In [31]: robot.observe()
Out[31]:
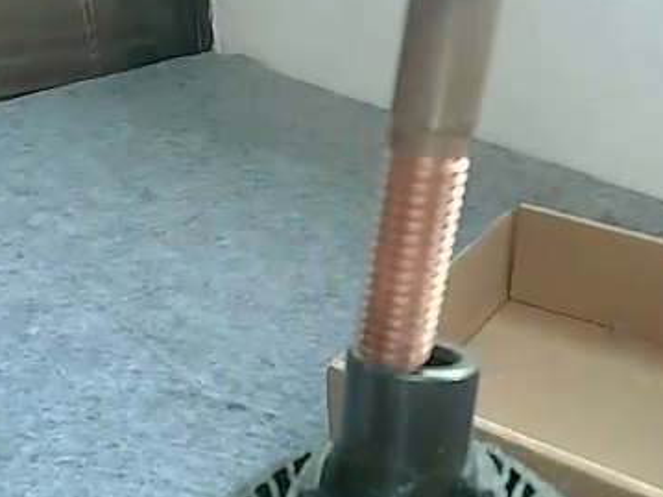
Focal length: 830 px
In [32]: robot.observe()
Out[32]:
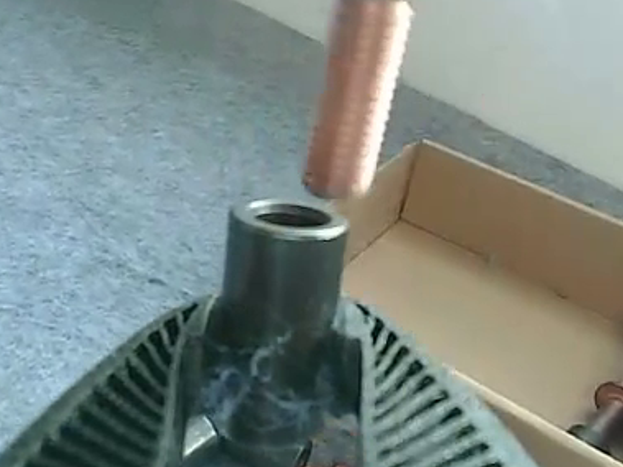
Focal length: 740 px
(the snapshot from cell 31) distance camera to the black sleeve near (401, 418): 10.2 centimetres
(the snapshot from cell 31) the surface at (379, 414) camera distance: 10.3 centimetres
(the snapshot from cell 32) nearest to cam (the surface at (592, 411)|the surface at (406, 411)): the surface at (406, 411)
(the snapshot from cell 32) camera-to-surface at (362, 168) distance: 10.0 centimetres
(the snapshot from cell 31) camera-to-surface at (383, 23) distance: 62.8 centimetres
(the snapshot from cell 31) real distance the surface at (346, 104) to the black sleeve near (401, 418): 58.3 centimetres
